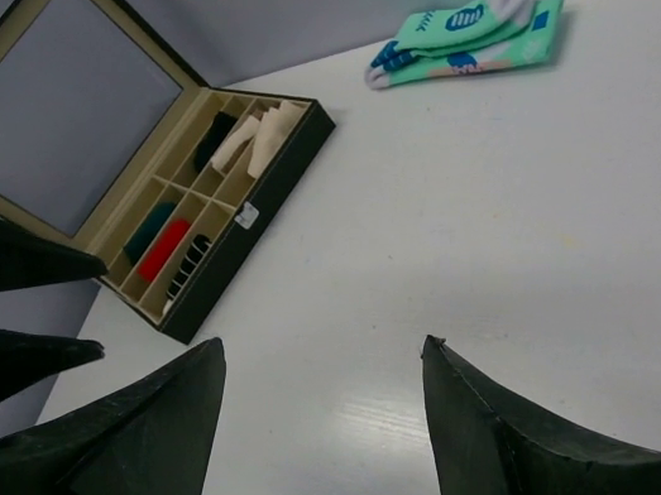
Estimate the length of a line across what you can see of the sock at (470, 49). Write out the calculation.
Real size ≈ 22.3 cm
Endpoints: (367, 80), (556, 25)
Size in pixels = √((556 - 367)² + (80 - 25)²) = 197 px
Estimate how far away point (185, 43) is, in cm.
79.6
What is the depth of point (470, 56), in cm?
54.4
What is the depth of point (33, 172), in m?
0.681
